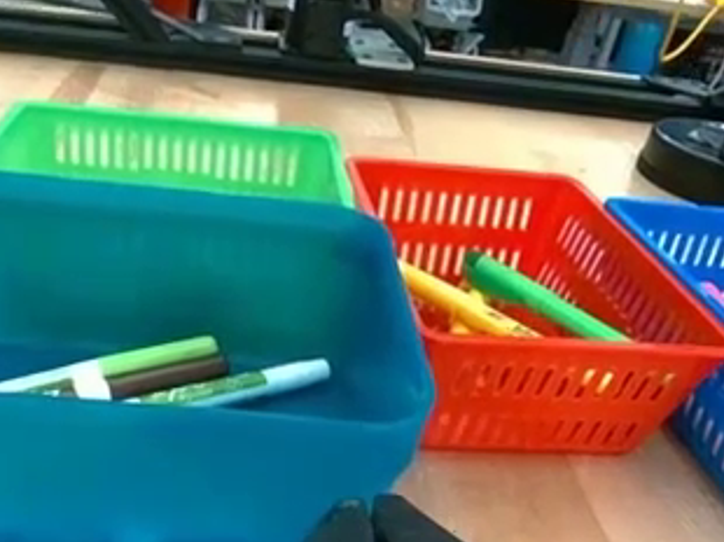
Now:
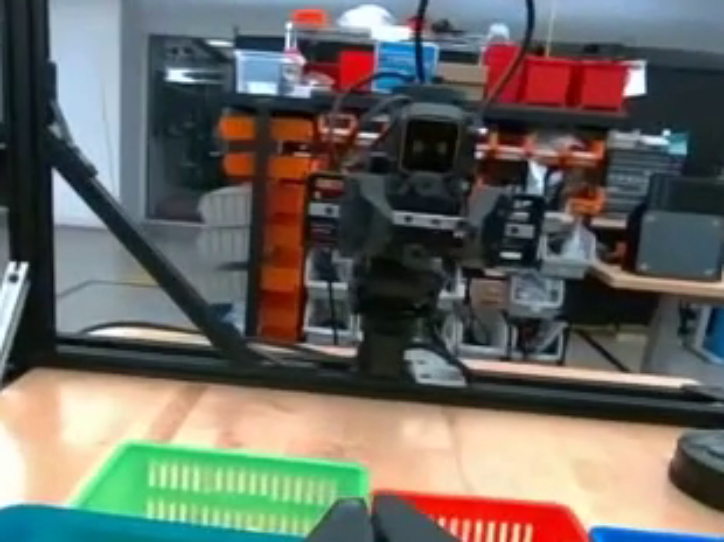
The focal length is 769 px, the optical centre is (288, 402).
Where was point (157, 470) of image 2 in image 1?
[67, 139]
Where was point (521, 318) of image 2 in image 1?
[436, 29]
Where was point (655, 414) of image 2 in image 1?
[612, 106]
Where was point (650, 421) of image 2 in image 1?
[603, 114]
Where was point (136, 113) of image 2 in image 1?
out of view
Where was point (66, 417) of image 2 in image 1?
out of view
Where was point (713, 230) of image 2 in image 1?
out of view
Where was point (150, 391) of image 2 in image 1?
[34, 70]
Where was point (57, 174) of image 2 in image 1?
out of view
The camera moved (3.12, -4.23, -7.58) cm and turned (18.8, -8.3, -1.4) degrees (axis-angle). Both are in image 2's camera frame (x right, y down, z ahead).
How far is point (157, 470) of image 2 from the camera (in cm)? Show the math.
Same point in image 1: (67, 139)
Lens distortion: small
With the camera's turn undone = (67, 139) rotated by (-18.8, 8.3, 1.4) degrees = (196, 401)
Parallax in y = 401 - 470 = -69 px
Pixels from centre = 401 - 402 = -1 px
Depth = (focal length * move down - pixels from centre * move ahead) / parallax = (769 * (-4.23) - (-1) * (-7.58)) / (-69) = (-3252.87 - 7.58) / (-69) = -3260.45 / (-69) = 47.3 cm
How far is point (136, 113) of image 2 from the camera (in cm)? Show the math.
Same point in image 1: out of view, so can't triangulate
Estimated depth ≈ 442.1 cm
